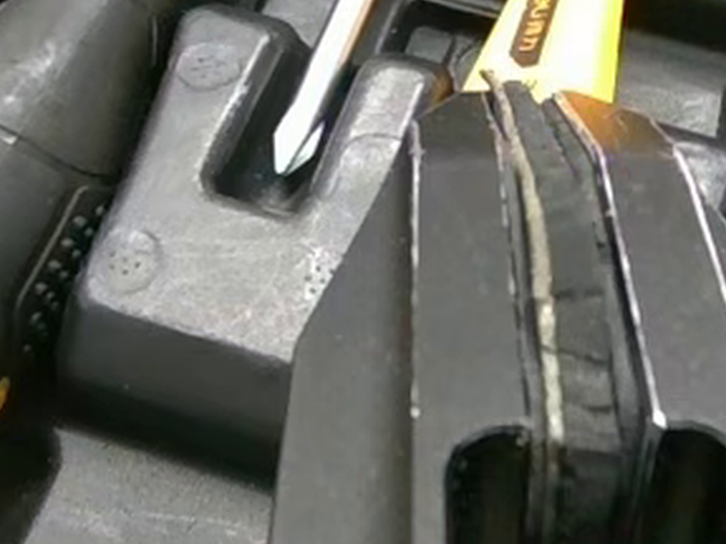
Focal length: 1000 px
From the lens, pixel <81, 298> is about 10.0 cm away.
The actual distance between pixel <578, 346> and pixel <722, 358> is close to 0.9 cm.
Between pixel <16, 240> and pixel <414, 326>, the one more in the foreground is pixel <414, 326>.
